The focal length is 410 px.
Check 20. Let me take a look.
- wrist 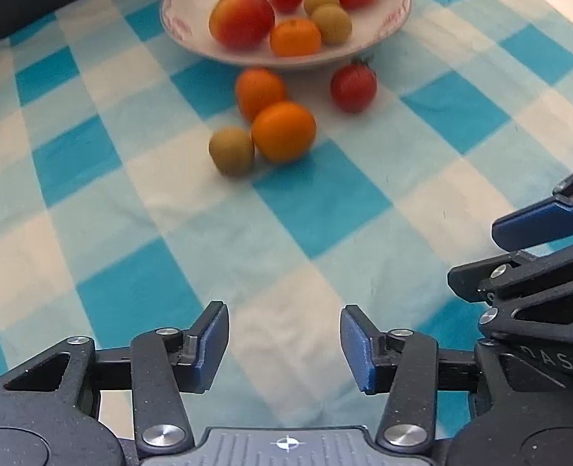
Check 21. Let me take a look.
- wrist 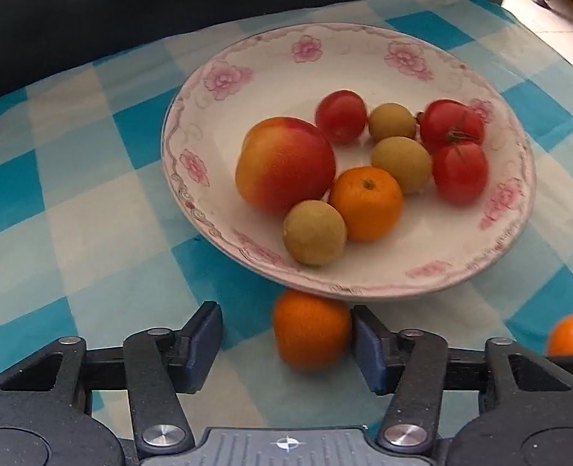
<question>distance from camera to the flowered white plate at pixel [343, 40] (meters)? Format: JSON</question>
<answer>{"result_m": 0.236}</answer>
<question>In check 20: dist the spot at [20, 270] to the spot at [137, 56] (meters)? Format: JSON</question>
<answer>{"result_m": 0.180}</answer>
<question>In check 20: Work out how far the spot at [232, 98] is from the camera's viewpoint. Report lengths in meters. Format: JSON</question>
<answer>{"result_m": 0.254}</answer>
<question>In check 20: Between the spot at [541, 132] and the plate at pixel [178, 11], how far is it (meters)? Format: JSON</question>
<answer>{"result_m": 0.270}</answer>
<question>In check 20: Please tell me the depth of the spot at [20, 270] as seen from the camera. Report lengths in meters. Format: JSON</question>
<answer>{"result_m": 0.199}</answer>
